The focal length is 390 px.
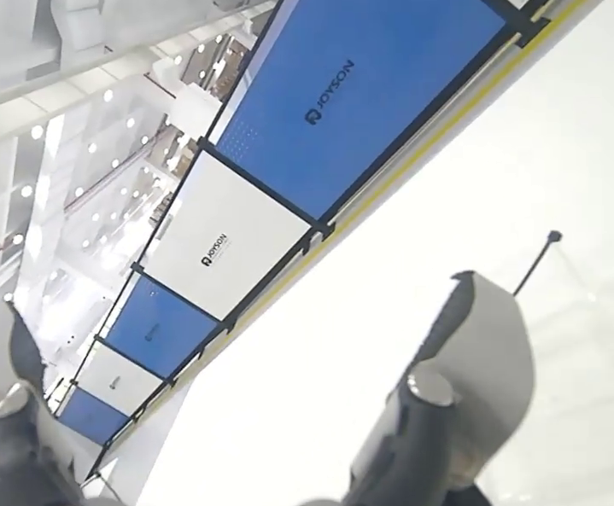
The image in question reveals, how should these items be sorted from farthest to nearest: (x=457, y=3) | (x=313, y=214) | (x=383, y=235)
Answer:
(x=313, y=214)
(x=457, y=3)
(x=383, y=235)

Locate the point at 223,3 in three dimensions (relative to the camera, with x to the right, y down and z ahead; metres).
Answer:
(-1.343, -3.823, 5.920)

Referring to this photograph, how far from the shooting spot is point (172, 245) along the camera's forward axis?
239.3 cm

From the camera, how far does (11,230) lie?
14.394ft

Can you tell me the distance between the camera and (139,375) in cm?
298.8

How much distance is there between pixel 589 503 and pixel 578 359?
6.8 cm

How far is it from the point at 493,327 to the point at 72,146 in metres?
5.36

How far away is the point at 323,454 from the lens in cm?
32.6

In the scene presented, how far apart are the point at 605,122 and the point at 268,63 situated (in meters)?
1.68

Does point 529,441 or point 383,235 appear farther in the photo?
point 383,235

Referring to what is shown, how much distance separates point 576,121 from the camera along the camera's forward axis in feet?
1.09

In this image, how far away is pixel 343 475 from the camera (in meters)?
0.29

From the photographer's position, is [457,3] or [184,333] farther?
[184,333]

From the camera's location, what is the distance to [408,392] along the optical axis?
0.08 m

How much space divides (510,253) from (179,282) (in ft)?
8.14

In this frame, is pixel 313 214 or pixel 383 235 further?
pixel 313 214

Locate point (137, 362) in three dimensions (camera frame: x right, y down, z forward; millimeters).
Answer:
(-1420, 911, 2919)

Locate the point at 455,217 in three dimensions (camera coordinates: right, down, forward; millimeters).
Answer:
(134, -32, 387)

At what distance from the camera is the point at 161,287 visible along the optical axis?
254.6cm

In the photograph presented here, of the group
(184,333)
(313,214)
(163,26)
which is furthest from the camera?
(163,26)

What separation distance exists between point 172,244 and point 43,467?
8.149 ft

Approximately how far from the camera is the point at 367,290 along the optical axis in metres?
0.44

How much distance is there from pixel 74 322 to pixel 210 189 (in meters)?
3.85
